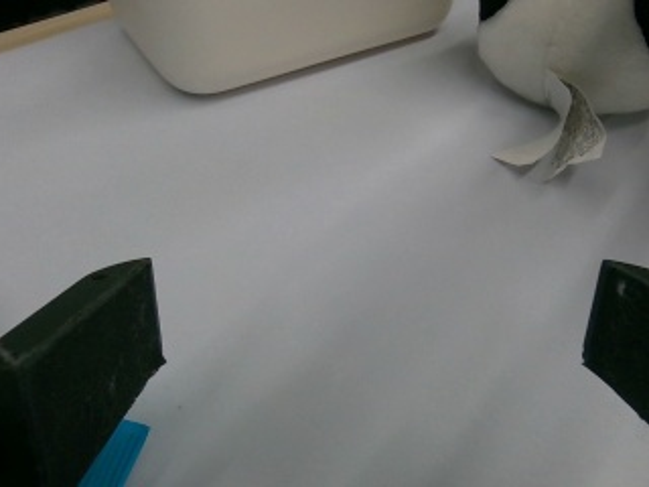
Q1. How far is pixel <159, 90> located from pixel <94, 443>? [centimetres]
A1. roughly 27.9 cm

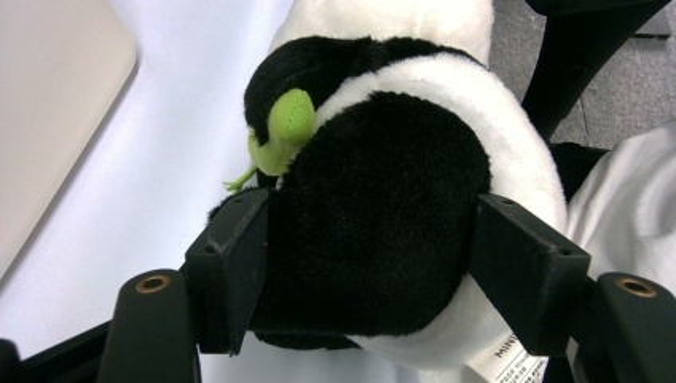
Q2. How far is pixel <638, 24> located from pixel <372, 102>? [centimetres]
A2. roughly 36.4 cm

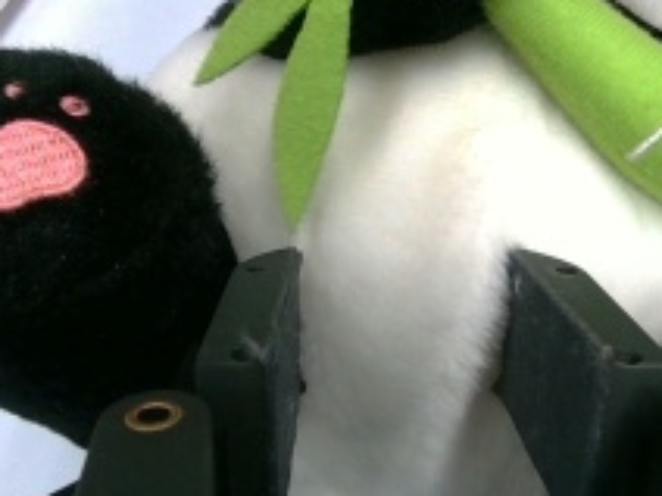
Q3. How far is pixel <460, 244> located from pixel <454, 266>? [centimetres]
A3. roughly 0.3 cm

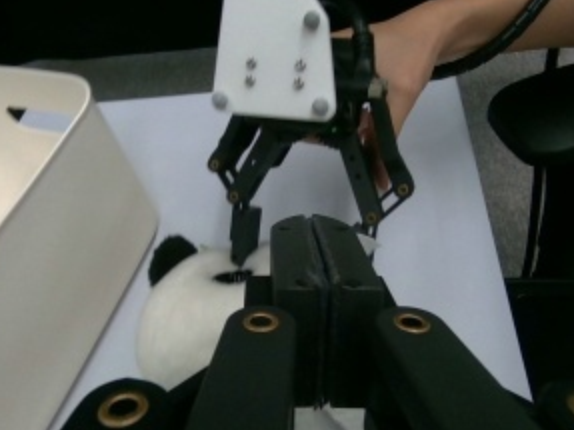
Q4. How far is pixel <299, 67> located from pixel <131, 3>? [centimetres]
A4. roughly 137.2 cm

